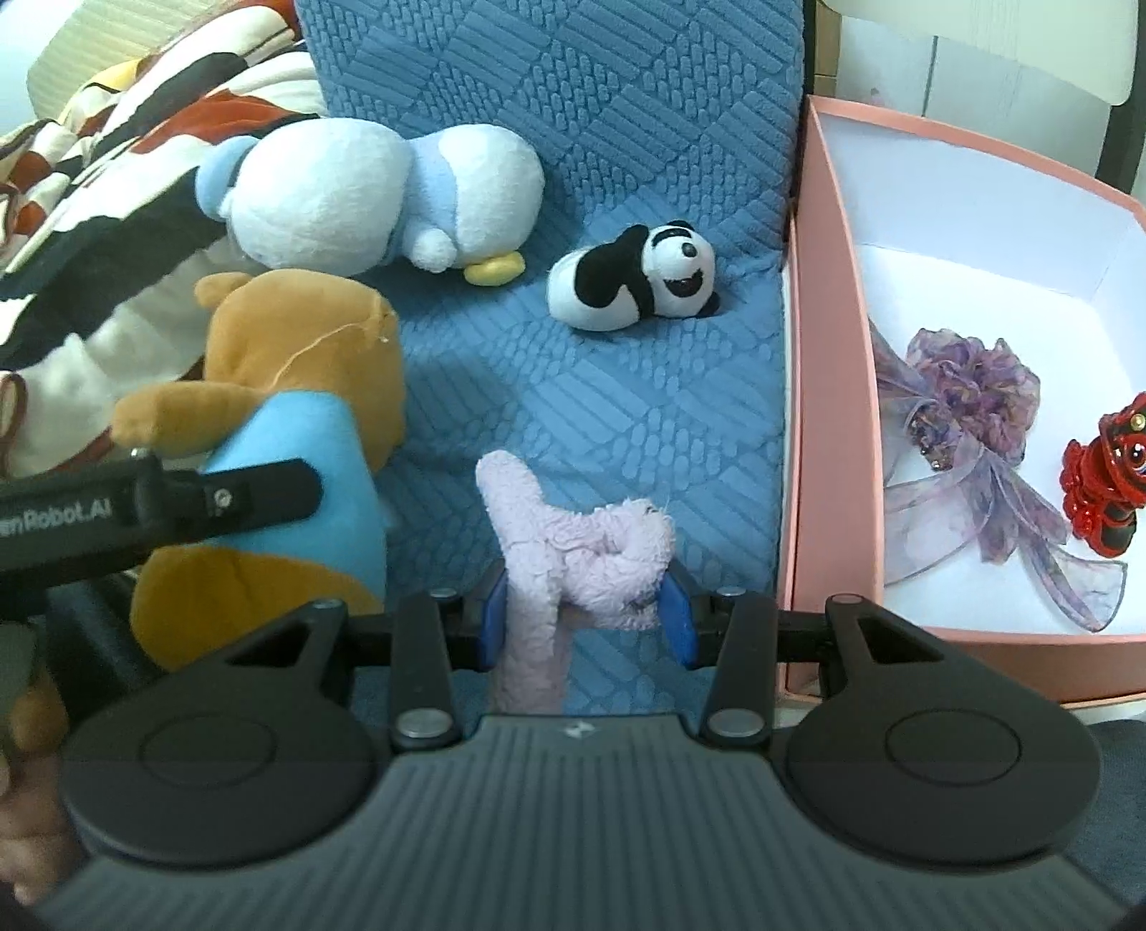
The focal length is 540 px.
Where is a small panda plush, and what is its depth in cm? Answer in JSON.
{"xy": [650, 273], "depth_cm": 28.6}
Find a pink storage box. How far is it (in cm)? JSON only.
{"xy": [929, 224], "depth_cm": 30.3}
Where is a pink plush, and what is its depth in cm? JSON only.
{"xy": [574, 570], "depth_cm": 12.7}
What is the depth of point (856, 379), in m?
0.149
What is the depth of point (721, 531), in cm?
24.5
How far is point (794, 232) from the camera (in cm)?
30.6
